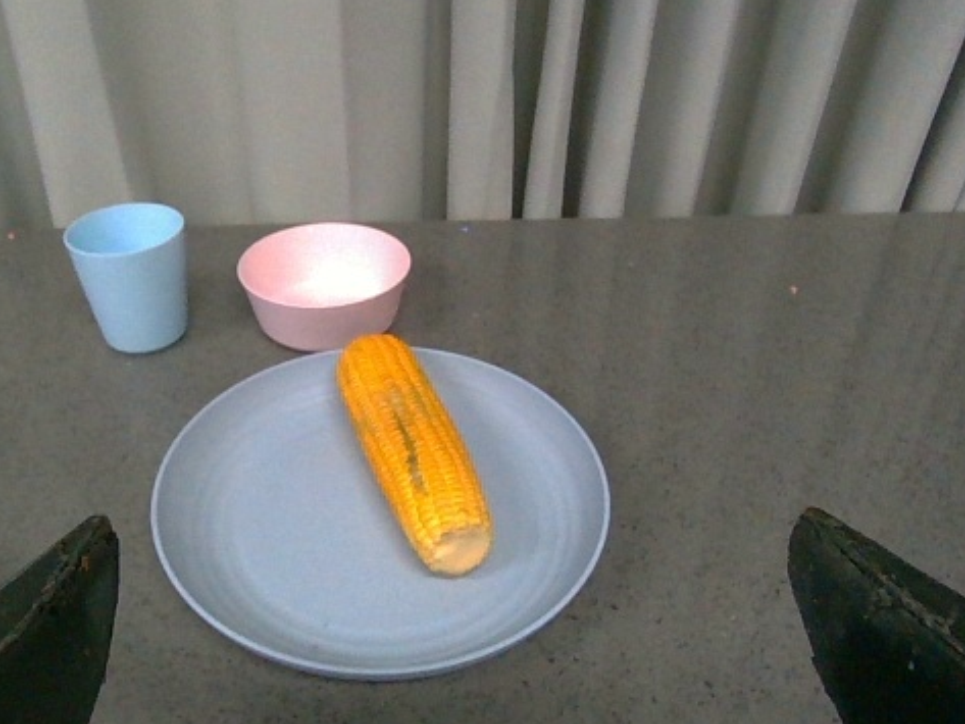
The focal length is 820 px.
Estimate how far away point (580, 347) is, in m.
0.54
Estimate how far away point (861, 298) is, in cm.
59.5
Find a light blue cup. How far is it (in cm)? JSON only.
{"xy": [154, 317], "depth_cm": 53.1}
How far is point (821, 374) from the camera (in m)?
0.52
